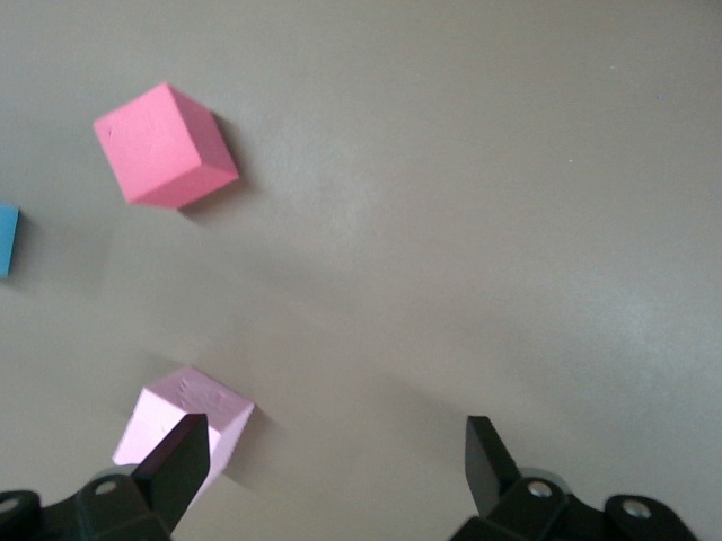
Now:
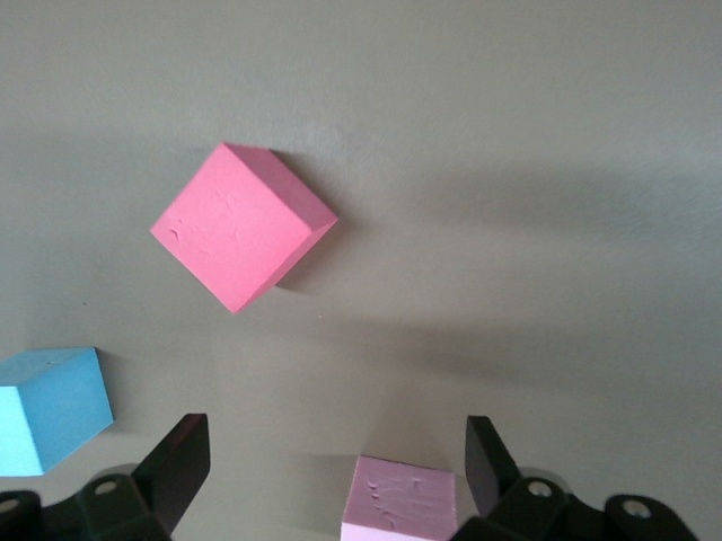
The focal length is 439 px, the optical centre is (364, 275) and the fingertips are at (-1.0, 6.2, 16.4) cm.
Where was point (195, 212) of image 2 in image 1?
[129, 122]
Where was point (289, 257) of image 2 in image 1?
[182, 176]
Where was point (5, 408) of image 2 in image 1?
out of view
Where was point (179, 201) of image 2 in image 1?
[121, 111]
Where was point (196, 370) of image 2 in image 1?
[92, 254]
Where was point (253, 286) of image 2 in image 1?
[149, 186]
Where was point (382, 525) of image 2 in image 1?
[174, 402]
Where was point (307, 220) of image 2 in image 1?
[203, 156]
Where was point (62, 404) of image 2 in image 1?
out of view
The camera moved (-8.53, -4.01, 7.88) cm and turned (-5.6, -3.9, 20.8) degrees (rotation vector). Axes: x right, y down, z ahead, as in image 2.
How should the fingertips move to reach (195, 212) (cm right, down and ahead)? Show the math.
Same point in image 1: (129, 122)
Lens distortion: small
Without the rotation = (129, 122) rotated by (5.6, 3.9, -20.8) degrees = (114, 169)
Shift in x = 114 - 195 = -81 px
Pixels from centre = 114 - 364 = -250 px
Depth = (focal length × move right - pixels from centre × move ahead) / shift = (439 × (-8.53) - (-250) × 7.88) / (-81) = (-3744.67 - (-1970)) / (-81) = -1774.67 / (-81) = 21.9 cm
Right of the camera = (x - centre x) × depth / focal length = (195 - 364) × 21.9 / 439 = -8.4 cm
Down from the camera = (y - centre y) × depth / focal length = (212 - 275) × 21.9 / 439 = -3.1 cm
Offset = (right, down, depth) - fingertips = (-8.4, -3.1, 21.9) - (-1.0, 6.2, 16.4) = (-7.4, -9.3, 5.5) cm
Would closing now pinch that exact spot? no
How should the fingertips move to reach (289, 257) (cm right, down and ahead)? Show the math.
Same point in image 1: (182, 176)
Lens distortion: small
Without the rotation = (182, 176) rotated by (5.6, 3.9, -20.8) degrees = (182, 200)
Shift in x = 182 - 289 = -107 px
Pixels from centre = 182 - 364 = -182 px
Depth = (focal length × move right - pixels from centre × move ahead) / shift = (439 × (-8.53) - (-182) × 7.88) / (-107) = (-3744.67 - (-1434.16)) / (-107) = -2310.51 / (-107) = 21.6 cm
Right of the camera = (x - centre x) × depth / focal length = (289 - 364) × 21.6 / 439 = -3.7 cm
Down from the camera = (y - centre y) × depth / focal length = (257 - 275) × 21.6 / 439 = -0.9 cm
Offset = (right, down, depth) - fingertips = (-3.7, -0.9, 21.6) - (-1.0, 6.2, 16.4) = (-2.7, -7.1, 5.2) cm
Would closing now pinch that exact spot? no
